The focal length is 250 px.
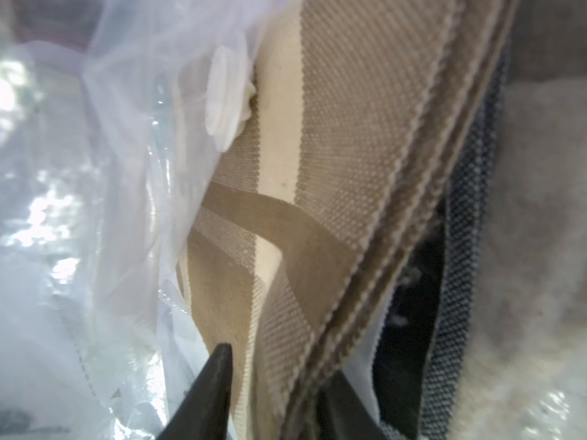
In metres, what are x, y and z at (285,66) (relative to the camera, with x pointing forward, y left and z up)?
(0.107, 0.004, 0.063)

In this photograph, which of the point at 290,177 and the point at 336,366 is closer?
the point at 336,366

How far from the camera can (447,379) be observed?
0.328 ft

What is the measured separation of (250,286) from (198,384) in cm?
8.7

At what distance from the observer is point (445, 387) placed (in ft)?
0.33

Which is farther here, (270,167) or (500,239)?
(270,167)

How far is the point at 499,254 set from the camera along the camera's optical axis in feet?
0.30

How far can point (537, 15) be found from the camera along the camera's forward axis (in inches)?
2.81

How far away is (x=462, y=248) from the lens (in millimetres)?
93

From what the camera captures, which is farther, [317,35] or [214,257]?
[214,257]

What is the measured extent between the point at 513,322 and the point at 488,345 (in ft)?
0.04

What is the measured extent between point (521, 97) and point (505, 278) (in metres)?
0.05

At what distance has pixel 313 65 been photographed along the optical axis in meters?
0.09

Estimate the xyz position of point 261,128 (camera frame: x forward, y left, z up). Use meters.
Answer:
(0.133, 0.018, 0.047)

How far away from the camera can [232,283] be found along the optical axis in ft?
0.59

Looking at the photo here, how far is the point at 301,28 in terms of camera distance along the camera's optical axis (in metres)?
0.09
